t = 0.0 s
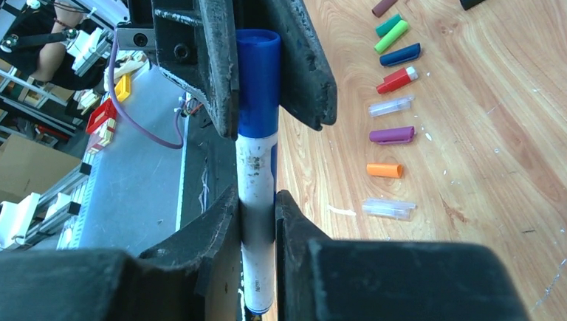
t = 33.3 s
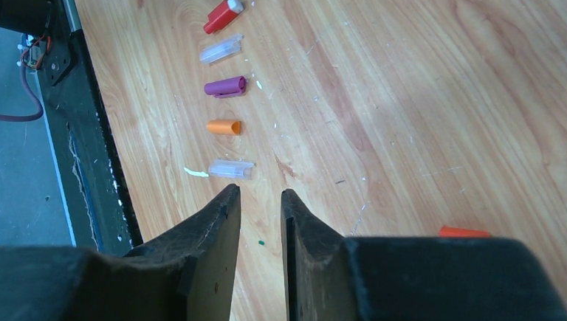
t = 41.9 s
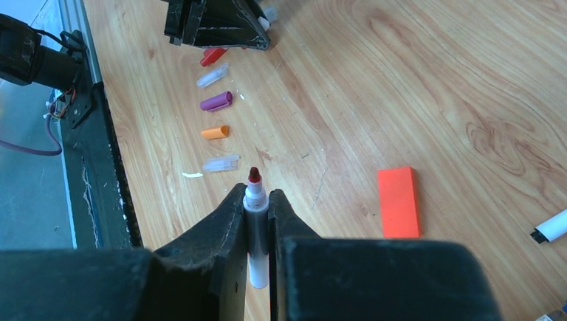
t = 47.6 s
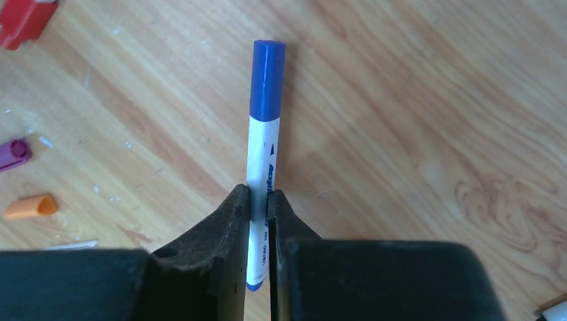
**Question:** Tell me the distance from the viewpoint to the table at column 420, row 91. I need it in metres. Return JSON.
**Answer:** {"value_m": 0.127}

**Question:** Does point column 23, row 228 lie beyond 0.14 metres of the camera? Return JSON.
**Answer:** {"value": true}

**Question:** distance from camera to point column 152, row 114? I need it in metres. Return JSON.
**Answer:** {"value_m": 0.154}

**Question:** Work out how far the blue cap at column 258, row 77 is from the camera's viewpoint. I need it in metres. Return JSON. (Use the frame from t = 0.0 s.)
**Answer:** {"value_m": 0.090}

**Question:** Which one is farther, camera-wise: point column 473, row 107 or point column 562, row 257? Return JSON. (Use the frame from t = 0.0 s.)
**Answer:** {"value": "point column 473, row 107"}

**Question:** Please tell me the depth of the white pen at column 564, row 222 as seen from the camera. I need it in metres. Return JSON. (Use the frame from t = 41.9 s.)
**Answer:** {"value_m": 0.187}

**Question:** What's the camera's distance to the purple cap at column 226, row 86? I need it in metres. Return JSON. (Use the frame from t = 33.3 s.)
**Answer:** {"value_m": 0.269}

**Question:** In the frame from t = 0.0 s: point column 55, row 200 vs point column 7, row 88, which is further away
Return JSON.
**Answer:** {"value": "point column 7, row 88"}

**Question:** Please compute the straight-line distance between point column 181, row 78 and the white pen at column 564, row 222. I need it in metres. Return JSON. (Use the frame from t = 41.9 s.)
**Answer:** {"value_m": 0.390}

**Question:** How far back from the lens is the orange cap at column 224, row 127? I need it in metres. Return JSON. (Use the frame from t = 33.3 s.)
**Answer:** {"value_m": 0.272}

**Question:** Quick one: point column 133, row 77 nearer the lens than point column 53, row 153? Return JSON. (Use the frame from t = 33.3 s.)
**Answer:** {"value": true}

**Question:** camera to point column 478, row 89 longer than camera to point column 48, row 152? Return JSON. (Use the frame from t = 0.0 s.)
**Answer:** {"value": false}

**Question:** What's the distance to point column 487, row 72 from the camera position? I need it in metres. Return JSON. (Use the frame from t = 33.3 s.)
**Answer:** {"value_m": 0.184}

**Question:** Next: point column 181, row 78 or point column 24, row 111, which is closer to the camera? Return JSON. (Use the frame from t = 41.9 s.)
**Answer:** {"value": "point column 181, row 78"}

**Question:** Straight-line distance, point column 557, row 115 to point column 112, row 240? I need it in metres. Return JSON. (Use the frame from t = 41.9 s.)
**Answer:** {"value_m": 0.481}

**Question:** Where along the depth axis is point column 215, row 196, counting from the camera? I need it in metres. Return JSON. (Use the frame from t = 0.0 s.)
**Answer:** {"value_m": 0.440}

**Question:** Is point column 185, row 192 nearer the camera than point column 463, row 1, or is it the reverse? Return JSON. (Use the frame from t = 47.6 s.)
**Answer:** {"value": "point column 463, row 1"}

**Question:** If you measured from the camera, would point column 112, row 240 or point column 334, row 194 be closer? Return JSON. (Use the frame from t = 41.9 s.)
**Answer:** {"value": "point column 334, row 194"}

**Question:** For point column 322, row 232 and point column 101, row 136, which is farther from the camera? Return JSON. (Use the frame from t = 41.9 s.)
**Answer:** {"value": "point column 101, row 136"}

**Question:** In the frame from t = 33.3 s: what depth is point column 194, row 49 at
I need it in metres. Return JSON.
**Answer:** {"value_m": 0.303}

